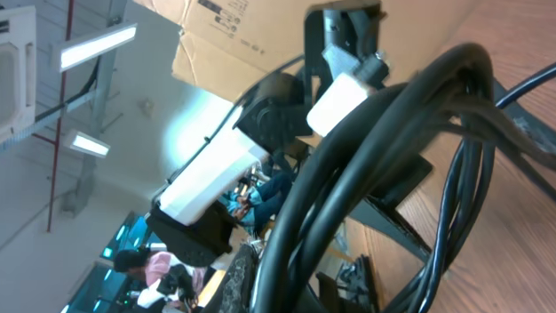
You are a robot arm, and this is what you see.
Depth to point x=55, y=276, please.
Looks like 4.01 meters.
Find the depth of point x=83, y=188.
Looks like 4.58 meters.
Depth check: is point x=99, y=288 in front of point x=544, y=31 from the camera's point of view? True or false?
False
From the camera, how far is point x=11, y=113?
It's about 2.08 meters away.
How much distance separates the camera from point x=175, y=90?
It's about 4.14 meters away.
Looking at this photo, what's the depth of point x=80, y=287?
It's 4.15 meters away.
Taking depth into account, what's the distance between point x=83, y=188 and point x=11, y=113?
That's roughly 2.89 meters.
